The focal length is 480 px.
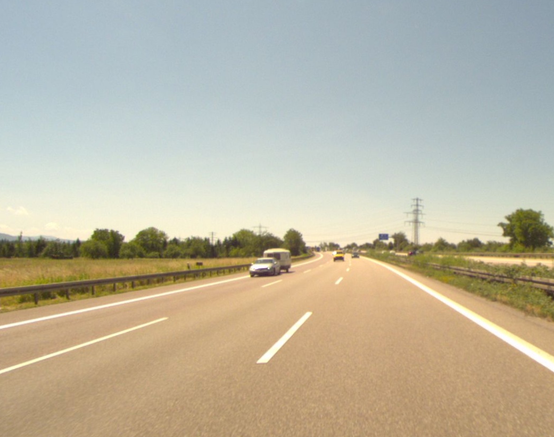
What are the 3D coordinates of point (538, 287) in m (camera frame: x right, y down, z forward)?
(7.36, 1.88, 12.31)

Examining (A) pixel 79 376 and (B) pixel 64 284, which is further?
(B) pixel 64 284

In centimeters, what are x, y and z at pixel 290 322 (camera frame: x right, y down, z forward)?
(45, 255, 1184)

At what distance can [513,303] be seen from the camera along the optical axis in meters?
12.3

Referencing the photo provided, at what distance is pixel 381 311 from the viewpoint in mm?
12736

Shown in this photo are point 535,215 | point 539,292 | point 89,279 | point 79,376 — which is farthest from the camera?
point 535,215

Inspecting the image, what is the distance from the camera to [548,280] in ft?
36.7

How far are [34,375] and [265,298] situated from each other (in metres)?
11.3

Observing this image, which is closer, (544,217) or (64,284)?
(64,284)

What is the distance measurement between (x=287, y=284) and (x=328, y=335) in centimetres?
1678

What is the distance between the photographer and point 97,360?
28.8ft

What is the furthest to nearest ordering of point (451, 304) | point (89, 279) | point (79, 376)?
point (89, 279) > point (451, 304) > point (79, 376)

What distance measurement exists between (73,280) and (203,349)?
19614 millimetres

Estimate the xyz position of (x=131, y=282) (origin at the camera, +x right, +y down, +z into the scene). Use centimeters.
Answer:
(-731, 345, 2750)

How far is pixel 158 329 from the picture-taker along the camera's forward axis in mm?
12190

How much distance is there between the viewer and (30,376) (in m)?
7.93

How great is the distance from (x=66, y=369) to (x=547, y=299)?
11137 mm

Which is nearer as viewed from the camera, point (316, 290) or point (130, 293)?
point (316, 290)

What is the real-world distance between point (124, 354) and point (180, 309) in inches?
296

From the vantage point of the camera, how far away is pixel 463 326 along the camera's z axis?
375 inches

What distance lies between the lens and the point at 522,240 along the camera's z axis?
71.0m

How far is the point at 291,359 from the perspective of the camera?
766 centimetres

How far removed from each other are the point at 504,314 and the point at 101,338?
9384mm
